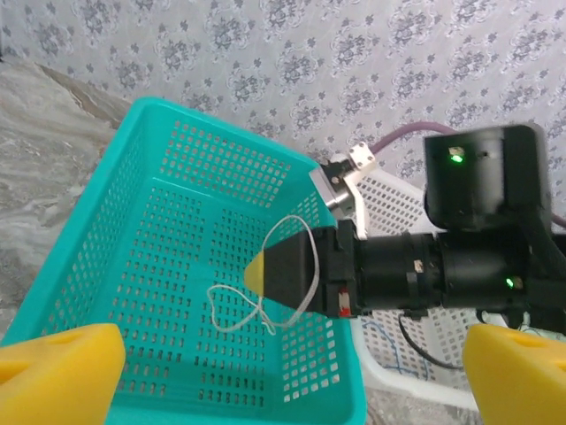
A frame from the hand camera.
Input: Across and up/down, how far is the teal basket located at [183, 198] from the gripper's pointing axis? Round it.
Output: 15 cm to the left, 11 cm down
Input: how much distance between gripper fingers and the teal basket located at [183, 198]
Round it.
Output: 41 cm
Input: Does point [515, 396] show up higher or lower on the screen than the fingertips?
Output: lower
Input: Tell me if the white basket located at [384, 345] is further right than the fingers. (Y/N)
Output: Y
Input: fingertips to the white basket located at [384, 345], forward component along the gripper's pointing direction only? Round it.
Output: 28 cm
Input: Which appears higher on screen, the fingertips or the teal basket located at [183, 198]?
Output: the teal basket located at [183, 198]
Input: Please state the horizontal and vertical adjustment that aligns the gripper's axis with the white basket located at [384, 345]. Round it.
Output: 13 cm to the right, 29 cm down
